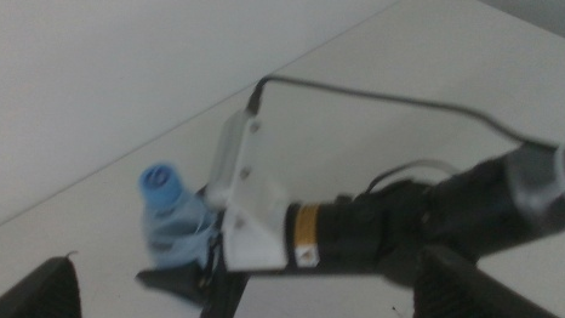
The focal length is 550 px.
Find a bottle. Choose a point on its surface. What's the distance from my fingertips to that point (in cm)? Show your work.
Where the fingertips would meet: pixel (252, 285), depth ≈ 11.9 cm
Bottle: pixel (178, 219), depth ≈ 41.6 cm
Ahead = object depth − fingertip depth = 41.6 − 11.9 = 29.7 cm
Right of the fingertips ≈ -4.6 cm
Down from the fingertips ≈ 2.1 cm
Straight-line distance = √(ahead² + right² + down²) = √(29.7² + (-4.6)² + 2.1²) = 30.1 cm
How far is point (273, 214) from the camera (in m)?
0.42
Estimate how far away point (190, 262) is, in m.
0.44
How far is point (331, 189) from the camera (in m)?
0.62
